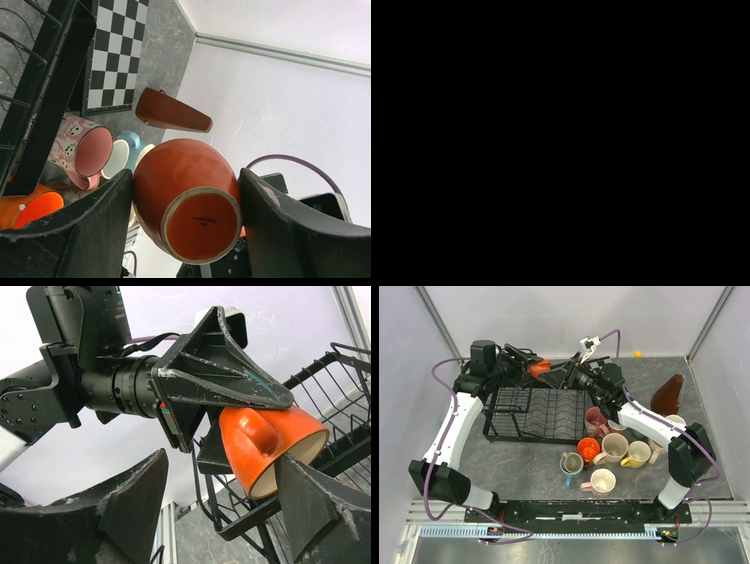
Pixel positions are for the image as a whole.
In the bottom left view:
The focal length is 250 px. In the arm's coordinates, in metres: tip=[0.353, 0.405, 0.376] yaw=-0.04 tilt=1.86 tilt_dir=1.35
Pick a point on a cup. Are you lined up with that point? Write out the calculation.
Cup: at (268, 442)
Where the gripper would land if it went straight down: (229, 465)
Gap right in the image ≈ 0.030 m
Gap up in the image ≈ -0.013 m (measured in the arm's xy plane; from this camera angle, the point appears above the landing spot)
Image right, in the arm's axes = (cos(yaw), sin(yaw)) = (cos(-0.04), sin(-0.04)) = (0.999, -0.040)
Image up, in the arm's axes = (-sin(yaw), cos(yaw)) = (0.040, 0.999)
Move = gap right × image right + gap up × image up = 0.030 × (0.999, -0.040) + (-0.013) × (0.040, 0.999) = (0.029, -0.014) m
Goal = tip + move = (0.353, 0.405) + (0.029, -0.014) = (0.382, 0.391) m
Distance to move = √(0.029² + (-0.014)²) = 0.032 m
Lined up (within 0.02 m)? 0.032 ≥ 0.02, so no
